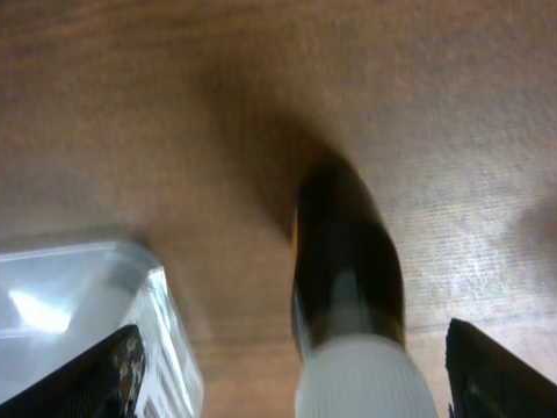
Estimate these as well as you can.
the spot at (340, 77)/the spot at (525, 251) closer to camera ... The spot at (340, 77).
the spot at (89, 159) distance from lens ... 16.5cm.
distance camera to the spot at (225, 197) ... 17.0cm.
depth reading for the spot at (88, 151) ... 16.4cm.
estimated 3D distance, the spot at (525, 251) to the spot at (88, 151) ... 20.4cm.
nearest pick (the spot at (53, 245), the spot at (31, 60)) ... The spot at (31, 60).
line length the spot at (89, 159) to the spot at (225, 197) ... 6.2cm.
